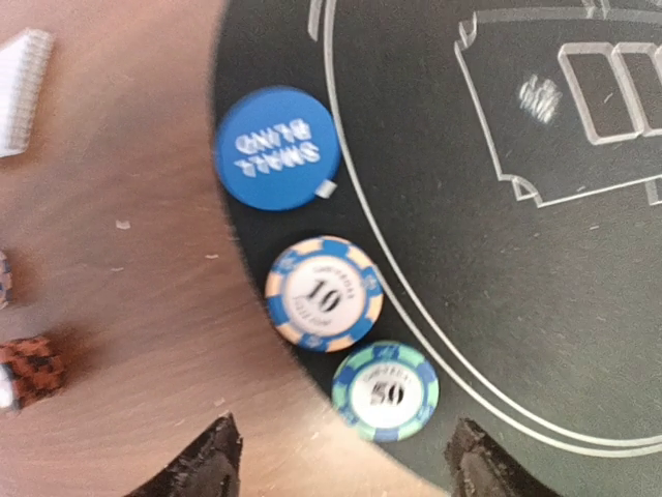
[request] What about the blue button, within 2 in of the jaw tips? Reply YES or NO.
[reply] NO
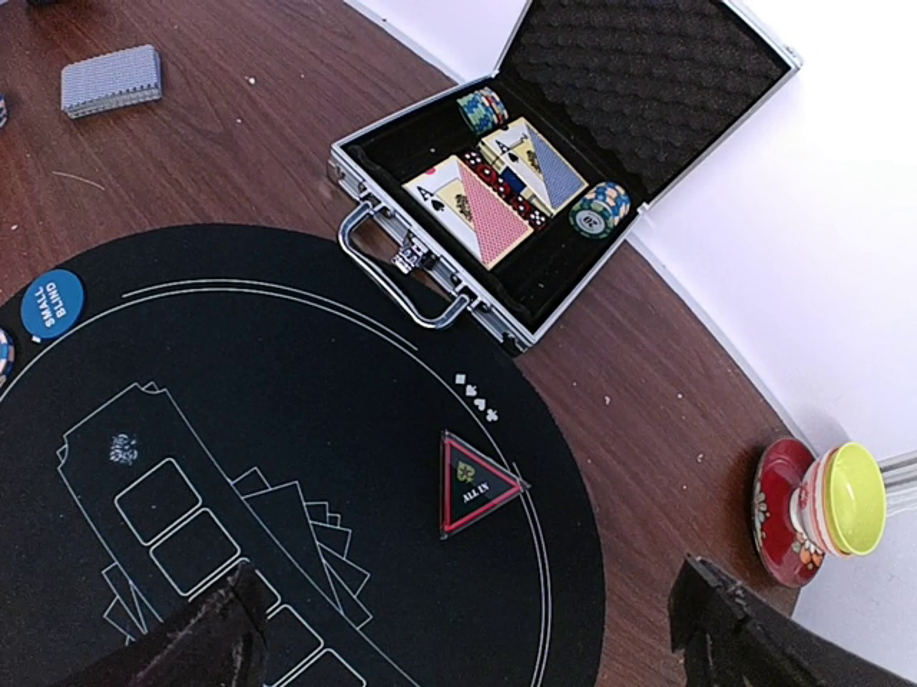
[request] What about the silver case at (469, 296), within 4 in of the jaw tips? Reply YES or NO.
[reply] NO
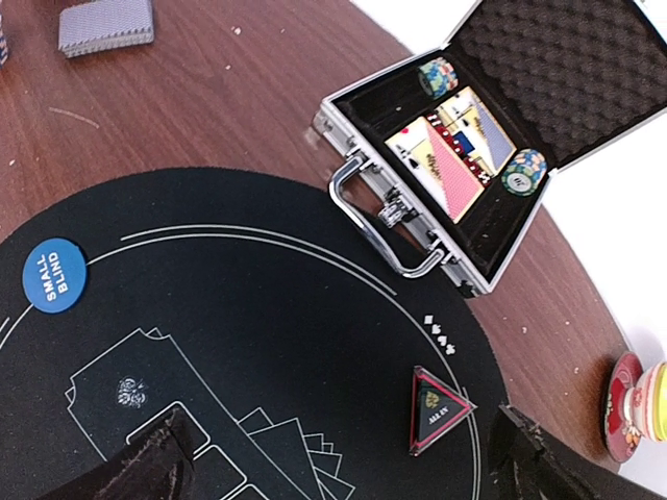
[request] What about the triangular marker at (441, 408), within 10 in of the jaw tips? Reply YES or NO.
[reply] YES
